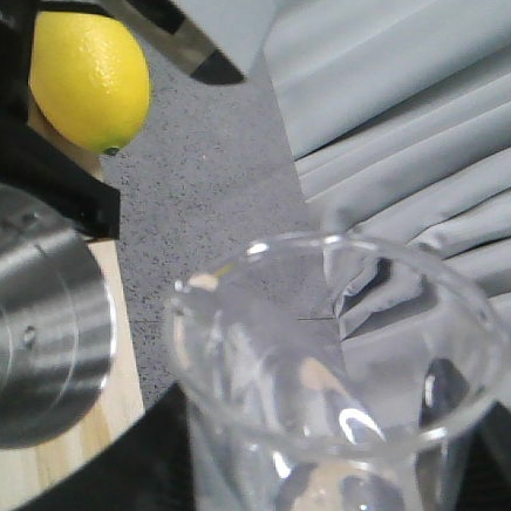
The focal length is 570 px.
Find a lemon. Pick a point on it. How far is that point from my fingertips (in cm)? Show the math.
Where the fingertips would meet: at (334, 401), depth ≈ 11.7 cm
Lemon: at (88, 65), depth ≈ 31.0 cm
Ahead = object depth − fingertip depth = 31.0 − 11.7 = 19.3 cm
Right of the fingertips ≈ -13.1 cm
Down from the fingertips ≈ -12.8 cm
Distance = √(ahead² + right² + down²) = √(19.3² + (-13.1)² + (-12.8)²) = 26.6 cm
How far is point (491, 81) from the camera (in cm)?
61.5
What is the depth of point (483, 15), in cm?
62.6
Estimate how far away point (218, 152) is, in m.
0.553
